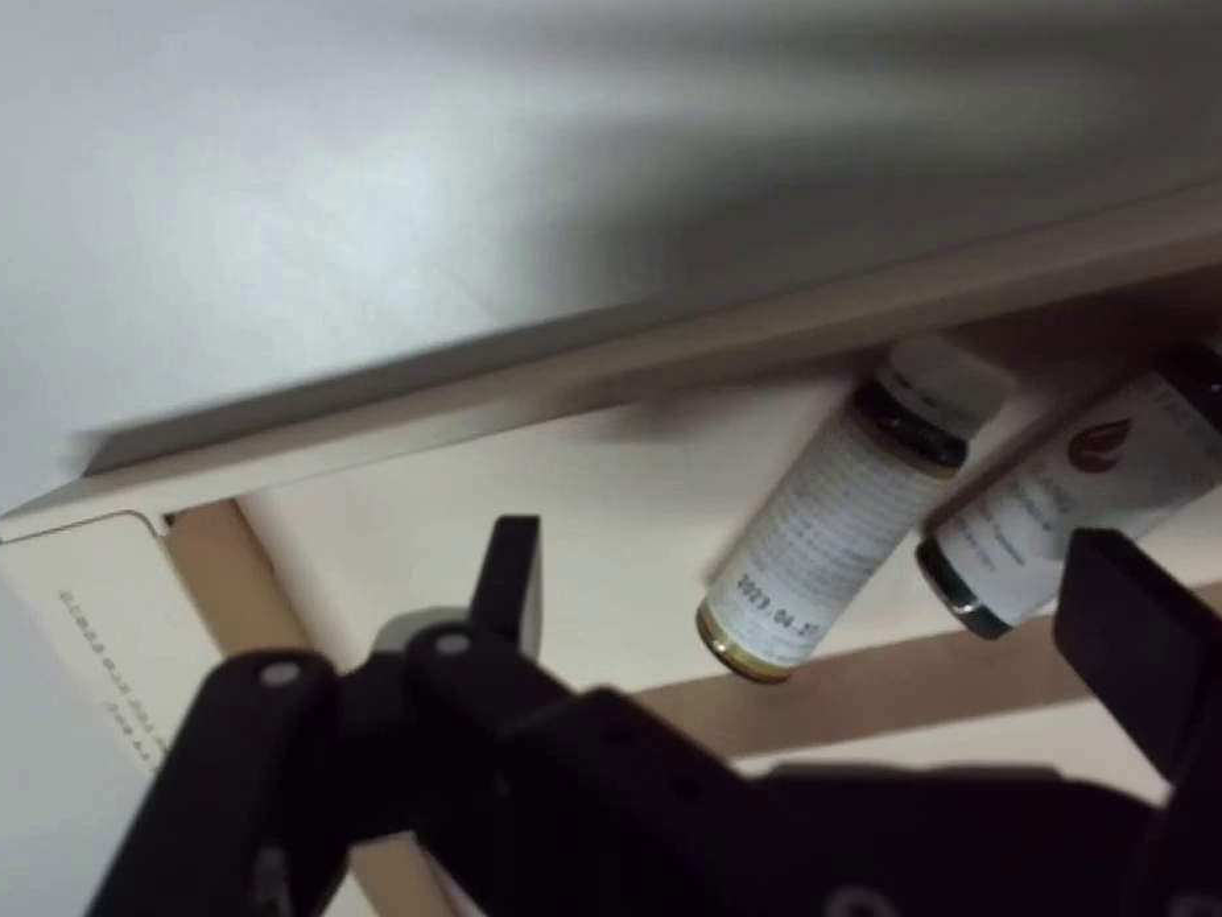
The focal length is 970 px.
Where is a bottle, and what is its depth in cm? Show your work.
Pixel: (863, 483)
Edges: (720, 659), (969, 355)
Size in the image = √((969 - 720)² + (659 - 355)²) = 393 px
Real size ≈ 7.7 cm
Distance from the camera = focal length × real size / size in the image = 970 × 7.7 / 393 = 19.0 cm
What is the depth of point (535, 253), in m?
0.18
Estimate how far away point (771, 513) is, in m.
0.19
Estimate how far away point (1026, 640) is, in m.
0.20
